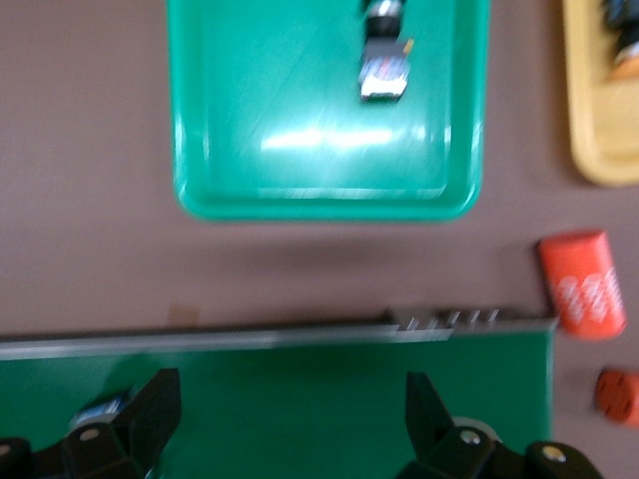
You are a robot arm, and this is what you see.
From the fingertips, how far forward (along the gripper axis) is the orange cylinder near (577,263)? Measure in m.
Something like 0.144m.
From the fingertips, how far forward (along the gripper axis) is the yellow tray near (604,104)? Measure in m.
Something like 0.171m.
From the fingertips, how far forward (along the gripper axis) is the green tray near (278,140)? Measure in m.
Something like 0.188m.
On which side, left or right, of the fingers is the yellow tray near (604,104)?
From what I can see, right.
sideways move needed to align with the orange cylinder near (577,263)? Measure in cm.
Something like 21.6cm right.
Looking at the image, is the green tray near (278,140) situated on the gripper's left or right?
Left, I think.
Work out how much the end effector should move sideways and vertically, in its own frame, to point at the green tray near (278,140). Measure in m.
Shift 0.026m left and 0.127m up.
